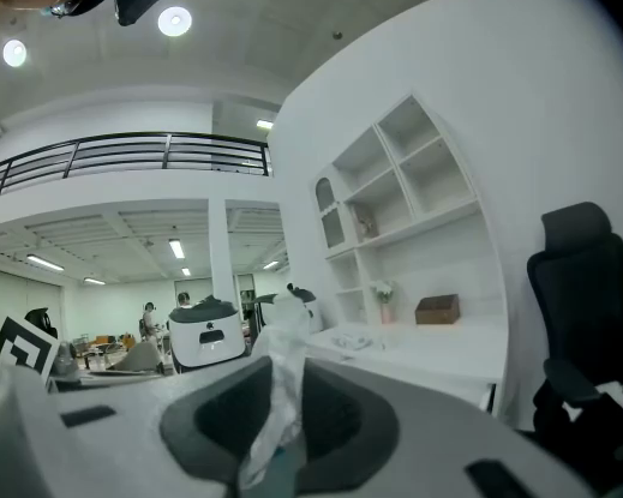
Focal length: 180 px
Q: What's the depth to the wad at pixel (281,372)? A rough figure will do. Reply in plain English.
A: The estimated depth of the wad at pixel (281,372) from the camera is 9 centimetres.
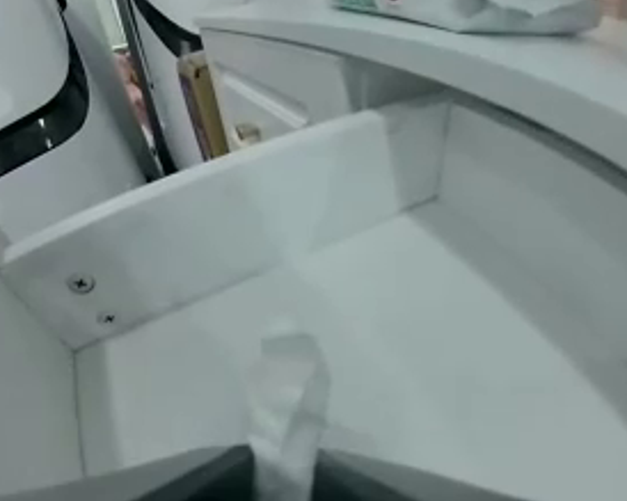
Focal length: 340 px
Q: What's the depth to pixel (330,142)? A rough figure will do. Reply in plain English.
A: The estimated depth of pixel (330,142) from the camera is 20 centimetres.
